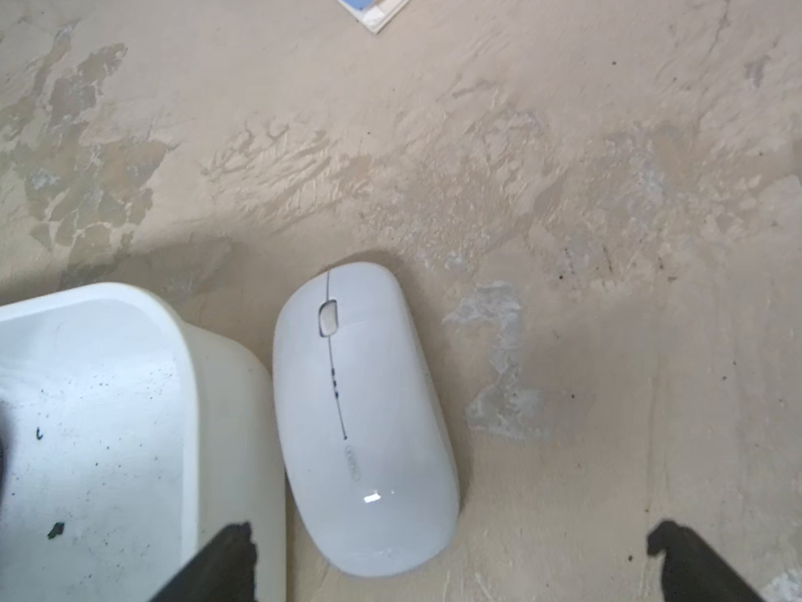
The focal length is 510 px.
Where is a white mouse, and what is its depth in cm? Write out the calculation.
Position in the image: (360, 417)
Endpoints: (280, 443), (438, 401)
Size in the image = sqrt((438 - 280)^2 + (443 - 401)^2) = 163 px
Real size ≈ 6.0 cm
Depth = focal length * real size / size in the image = 510 * 6.0 / 163 = 18.8 cm
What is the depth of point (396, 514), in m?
0.172
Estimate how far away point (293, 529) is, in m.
0.210
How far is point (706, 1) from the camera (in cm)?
21.4
